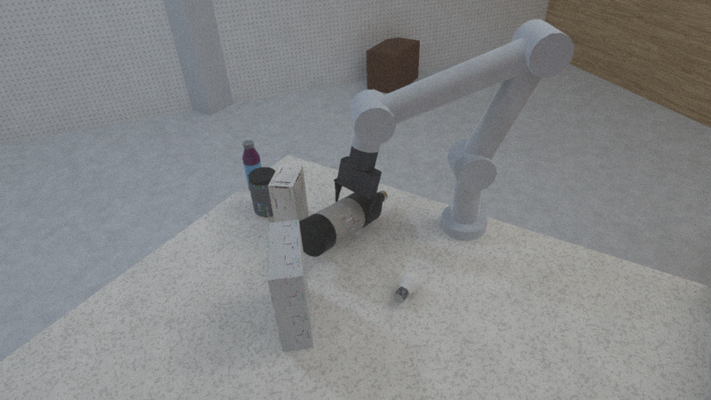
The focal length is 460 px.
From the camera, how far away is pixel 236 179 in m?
2.645

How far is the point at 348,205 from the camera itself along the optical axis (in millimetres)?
1080

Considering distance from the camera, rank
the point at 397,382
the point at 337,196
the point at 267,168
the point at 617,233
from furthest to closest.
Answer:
the point at 617,233 → the point at 267,168 → the point at 337,196 → the point at 397,382

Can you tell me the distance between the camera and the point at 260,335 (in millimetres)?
936

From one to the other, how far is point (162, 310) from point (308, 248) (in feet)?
1.126

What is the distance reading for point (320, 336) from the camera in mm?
928

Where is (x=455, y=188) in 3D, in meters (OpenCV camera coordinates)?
(0.243, -0.028, 1.108)

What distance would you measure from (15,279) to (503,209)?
231.2cm

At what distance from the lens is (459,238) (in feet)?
3.747

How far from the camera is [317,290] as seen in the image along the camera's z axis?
3.376 ft

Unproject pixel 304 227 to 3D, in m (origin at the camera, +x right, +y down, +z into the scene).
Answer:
(-0.113, 0.060, 1.009)

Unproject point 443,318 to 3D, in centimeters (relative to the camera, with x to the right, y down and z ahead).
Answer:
(18.4, 24.7, 95.4)

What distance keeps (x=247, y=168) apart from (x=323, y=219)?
405mm

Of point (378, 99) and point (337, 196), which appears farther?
point (337, 196)

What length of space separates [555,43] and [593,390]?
642mm

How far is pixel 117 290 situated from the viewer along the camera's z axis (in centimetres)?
105.3

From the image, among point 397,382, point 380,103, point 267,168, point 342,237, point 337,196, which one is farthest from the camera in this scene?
point 267,168

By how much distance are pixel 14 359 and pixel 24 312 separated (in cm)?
121.1

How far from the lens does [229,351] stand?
90.7 cm

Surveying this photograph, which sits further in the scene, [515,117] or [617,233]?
[617,233]

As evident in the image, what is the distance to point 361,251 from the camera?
1127 mm

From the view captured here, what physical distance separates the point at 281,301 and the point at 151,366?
304mm
